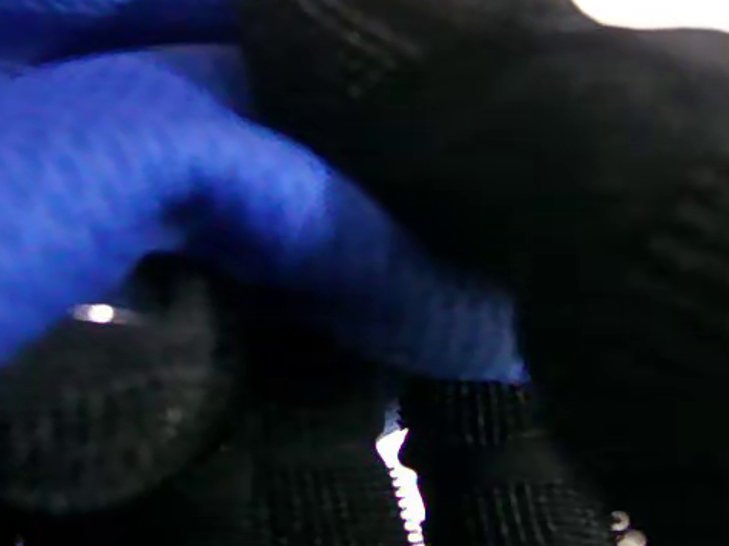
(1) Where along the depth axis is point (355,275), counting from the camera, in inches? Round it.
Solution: 3
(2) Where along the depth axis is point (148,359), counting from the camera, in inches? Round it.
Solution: 3
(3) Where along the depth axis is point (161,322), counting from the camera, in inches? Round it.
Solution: 3
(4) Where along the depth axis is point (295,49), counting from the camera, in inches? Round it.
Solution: 3
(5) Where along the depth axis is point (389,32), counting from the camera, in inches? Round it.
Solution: 3
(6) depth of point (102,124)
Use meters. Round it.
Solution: 0.07
